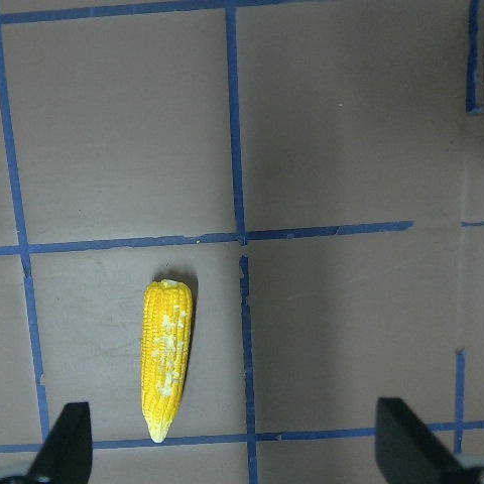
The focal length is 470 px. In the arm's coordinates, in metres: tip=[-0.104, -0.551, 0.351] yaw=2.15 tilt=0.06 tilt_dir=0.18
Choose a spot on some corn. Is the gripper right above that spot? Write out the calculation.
Corn: pixel (166, 299)
Going straight down, the gripper lands at: (211, 246)
Gap right in the image ≈ -0.047 m
Gap up in the image ≈ -0.050 m
Image right, in the arm's axes = (cos(yaw), sin(yaw)) = (cos(2.15), sin(2.15)) = (-0.547, 0.837)
Image up, in the arm's axes = (-sin(yaw), cos(yaw)) = (-0.837, -0.547)
Move = gap right × image right + gap up × image up = -0.047 × (-0.547, 0.837) + (-0.050) × (-0.837, -0.547) = (0.068, -0.012) m
New position = tip + move = (-0.104, -0.551) + (0.068, -0.012) = (-0.036, -0.563) m
Length of the move = √(0.068² + (-0.012)²) = 0.069 m
Lined up (within 0.02 m)? 0.069 ≥ 0.02, so no
